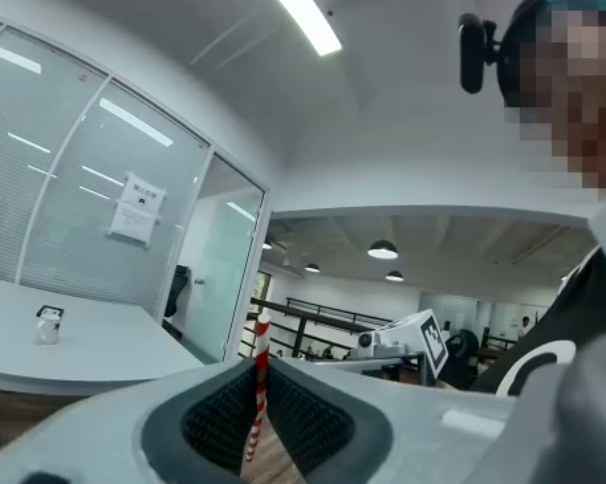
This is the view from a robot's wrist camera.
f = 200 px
How far away does the spot at pixel <106, 251> sit from the point where this was shot in metres? Leave out the unit.
0.99
Please report the distance between the lens and the spot at pixel <325, 114>. (Unit: metres) Leave out the unit.
2.59
Measure the spot at pixel <200, 382> to the spot at pixel <143, 308>, straight line. (Unit: metres) Leave out the unit.
1.76
Identify whichever of the spot at pixel <200, 382> and the spot at pixel <151, 166> lies farther from the camera.
spot at pixel <151, 166>
From where this photo was taken, how far away is the spot at pixel <143, 308> in metres? Leave out the unit.
1.23
The spot at pixel <314, 80>: more than 0.9 m from the lens or not?
yes
